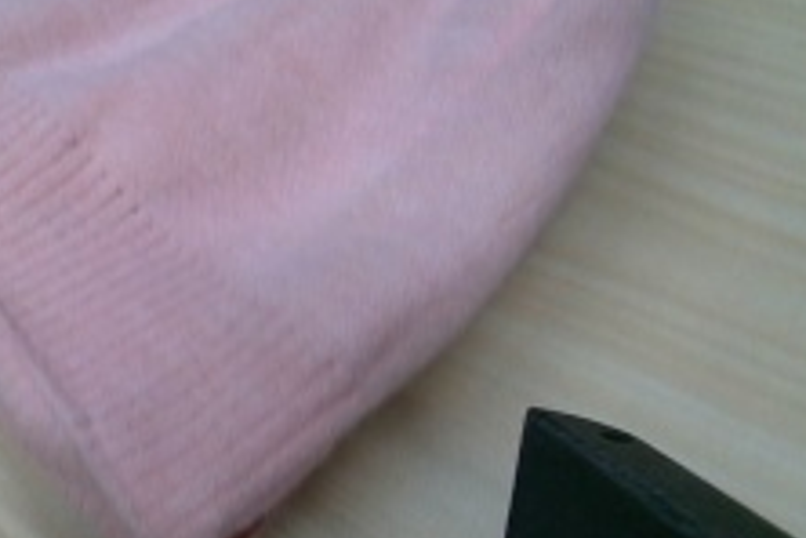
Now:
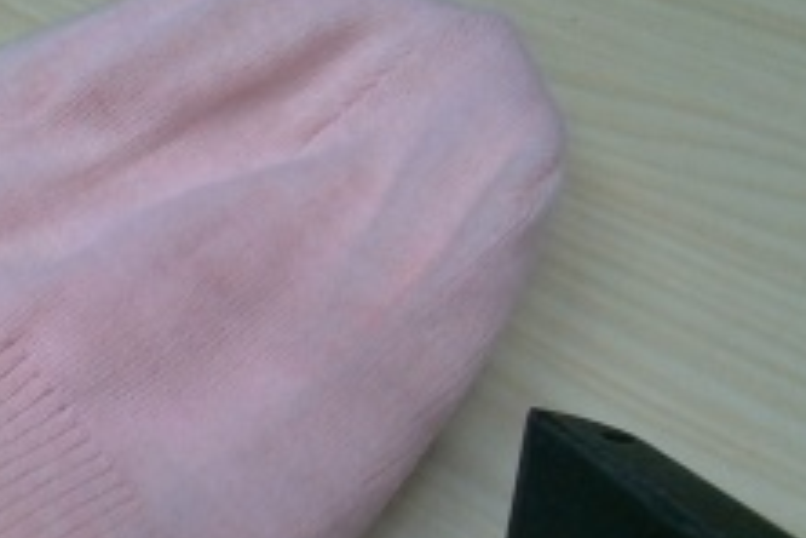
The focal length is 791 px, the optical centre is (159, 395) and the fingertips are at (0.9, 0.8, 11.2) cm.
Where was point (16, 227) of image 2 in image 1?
[70, 39]
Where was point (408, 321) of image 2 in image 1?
[525, 64]
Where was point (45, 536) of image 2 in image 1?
[129, 325]
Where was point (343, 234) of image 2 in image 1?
[432, 10]
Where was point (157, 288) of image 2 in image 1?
[234, 74]
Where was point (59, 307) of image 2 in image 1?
[127, 100]
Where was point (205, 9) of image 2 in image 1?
out of view
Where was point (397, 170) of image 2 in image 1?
out of view
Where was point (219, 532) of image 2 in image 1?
[335, 287]
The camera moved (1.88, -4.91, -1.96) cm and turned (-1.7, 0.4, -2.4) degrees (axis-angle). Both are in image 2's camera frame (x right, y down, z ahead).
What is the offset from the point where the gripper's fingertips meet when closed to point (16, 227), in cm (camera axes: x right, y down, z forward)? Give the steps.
In image 1: (70, 39)
Lens distortion: small
Without the rotation = (70, 39) rotated by (1.7, -0.4, 2.4) degrees = (79, 7)
Disparity in y = 7 − 227 = -220 px
Pixels from centre = 7 − 395 = -388 px
Depth = (focal length × move down − pixels from centre × move ahead) / disparity = (791 × (-4.91) − (-388) × (-1.96)) / (-220) = (-3883.81 − 760.48) / (-220) = -4644.29 / (-220) = 21.1 cm
Right of the camera = (x − centre x) × depth / focal length = (16 − 159) × 21.1 / 791 = -3.8 cm
Down from the camera = (y − centre y) × depth / focal length = (227 − 395) × 21.1 / 791 = -4.5 cm
From the fingertips = (right, down, depth) − fingertips = (-3.8, -4.5, 21.1) − (0.9, 0.8, 11.2) = (-4.7, -5.3, 9.9) cm
Between the fingers? no
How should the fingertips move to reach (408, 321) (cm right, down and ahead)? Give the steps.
In image 1: (525, 64)
Lens distortion: small
Without the rotation = (525, 64) rotated by (1.7, -0.4, 2.4) degrees = (537, 53)
Disparity in y = 53 − 321 = -268 px
Pixels from centre = 53 − 395 = -342 px
Depth = (focal length × move down − pixels from centre × move ahead) / disparity = (791 × (-4.91) − (-342) × (-1.96)) / (-268) = (-3883.81 − 670.32) / (-268) = -4554.13 / (-268) = 17.0 cm
Right of the camera = (x − centre x) × depth / focal length = (408 − 159) × 17.0 / 791 = 5.4 cm
Down from the camera = (y − centre y) × depth / focal length = (321 − 395) × 17.0 / 791 = -1.6 cm
From the fingertips = (right, down, depth) − fingertips = (5.4, -1.6, 17.0) − (0.9, 0.8, 11.2) = (4.5, -2.4, 5.8) cm
Between the fingers? no
